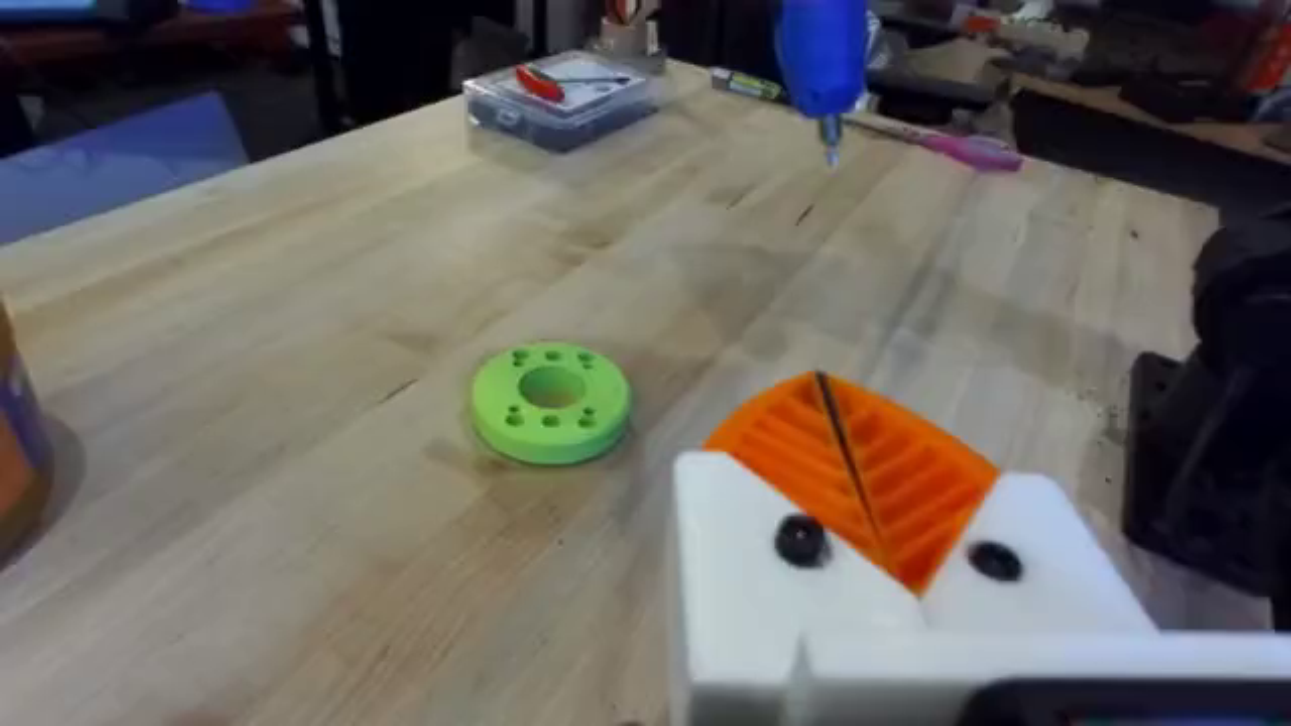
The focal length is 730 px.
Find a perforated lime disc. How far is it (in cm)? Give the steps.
Position in the image: (549, 386)
Edges: (473, 403), (630, 403)
Size in the image = 630 - 473 = 157 px
Physical size ≈ 8.6 cm
Distance from the camera = focal length × physical size / size in the image = 730 × 8.6 / 157 = 40.0 cm
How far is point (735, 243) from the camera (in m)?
0.618
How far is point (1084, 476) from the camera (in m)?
0.431
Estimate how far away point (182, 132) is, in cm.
147.4
